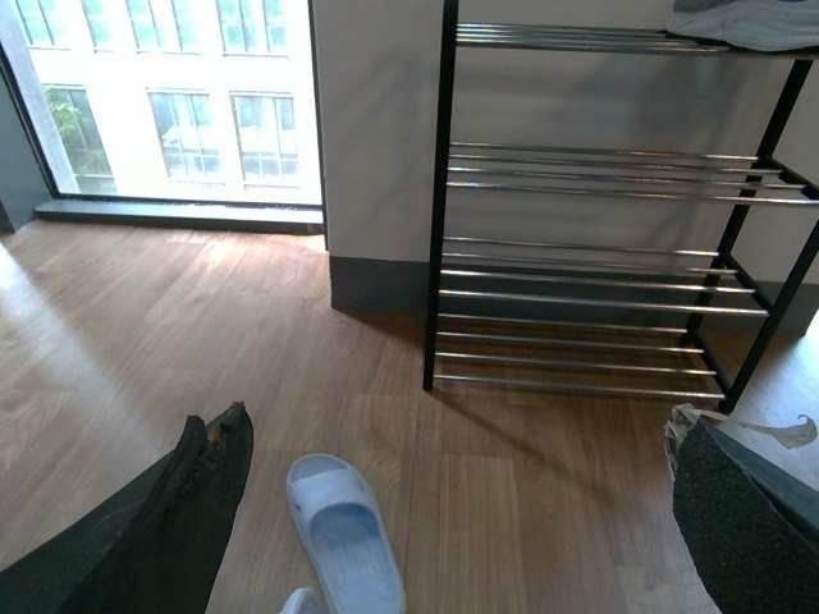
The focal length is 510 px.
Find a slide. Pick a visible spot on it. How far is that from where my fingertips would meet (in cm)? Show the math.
Where the fingertips would meet: at (453, 421), depth ≈ 10.2 cm
Slide: at (343, 539), depth ≈ 60.8 cm
Forward = object depth − fingertip depth = 60.8 − 10.2 = 50.6 cm
Right of the fingertips ≈ -8.7 cm
Down from the fingertips ≈ 24.8 cm
Straight-line distance = √(forward² + right² + down²) = √(50.6² + (-8.7)² + 24.8²) = 57.0 cm
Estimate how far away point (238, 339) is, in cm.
93.5
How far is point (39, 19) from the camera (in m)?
1.345
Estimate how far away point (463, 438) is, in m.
0.747
